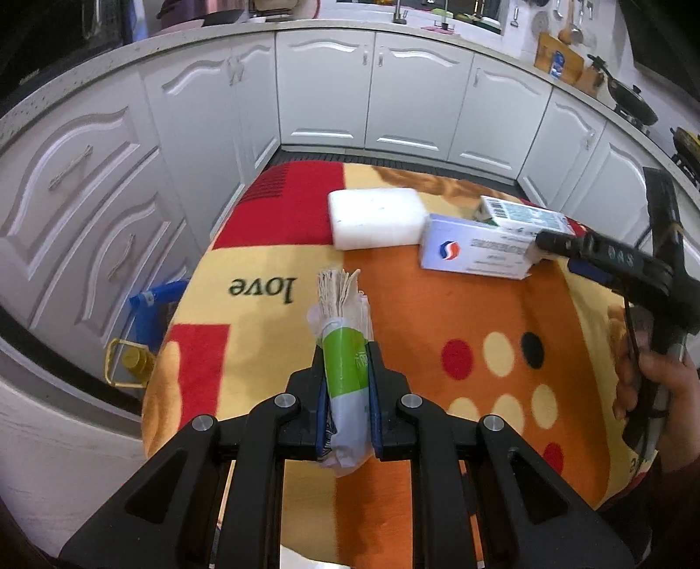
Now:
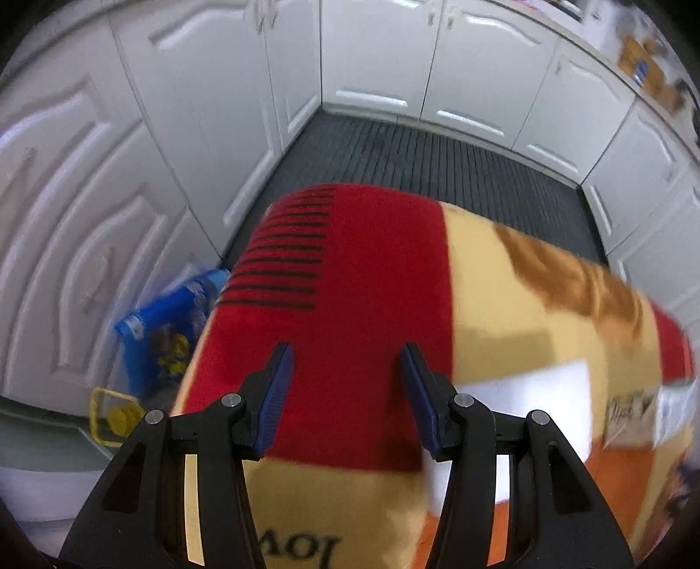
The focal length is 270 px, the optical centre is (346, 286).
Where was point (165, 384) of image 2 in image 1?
hidden
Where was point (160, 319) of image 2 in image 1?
[166, 297]
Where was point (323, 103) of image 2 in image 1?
[281, 144]
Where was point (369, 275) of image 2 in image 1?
[306, 185]
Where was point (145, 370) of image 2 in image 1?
[153, 336]
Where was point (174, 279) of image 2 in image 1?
[174, 275]
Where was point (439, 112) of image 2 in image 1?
[379, 139]
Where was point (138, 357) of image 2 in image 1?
[149, 323]
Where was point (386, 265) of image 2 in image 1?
[313, 181]
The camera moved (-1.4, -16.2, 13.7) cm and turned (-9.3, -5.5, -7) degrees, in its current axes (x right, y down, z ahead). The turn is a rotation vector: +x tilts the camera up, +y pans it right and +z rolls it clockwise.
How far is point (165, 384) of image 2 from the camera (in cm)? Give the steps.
Match in image 1: hidden, so can't triangulate
Estimated depth ~ 39.3 cm
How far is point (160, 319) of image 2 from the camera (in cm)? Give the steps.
Match in image 1: (166, 297)
Lens distortion: too large to triangulate
Estimated depth ~ 38.3 cm
